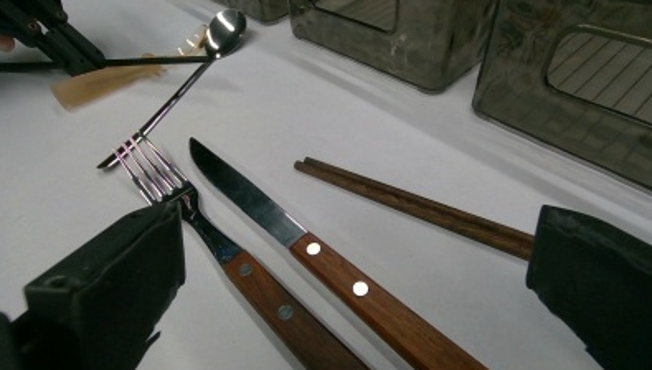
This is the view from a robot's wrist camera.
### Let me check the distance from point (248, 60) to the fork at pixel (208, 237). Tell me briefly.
Straight line: 17.2 cm.

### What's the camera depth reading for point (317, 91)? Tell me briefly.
It's about 24.5 cm away.

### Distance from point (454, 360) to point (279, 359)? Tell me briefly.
Estimated: 6.1 cm.

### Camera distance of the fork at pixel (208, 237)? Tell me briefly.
Looks like 16.7 cm.

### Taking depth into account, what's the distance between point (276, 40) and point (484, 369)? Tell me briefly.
About 27.7 cm, straight-line.

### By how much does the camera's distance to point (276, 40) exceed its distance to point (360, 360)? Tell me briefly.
That's about 18.2 cm.

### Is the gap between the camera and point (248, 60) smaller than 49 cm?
Yes.

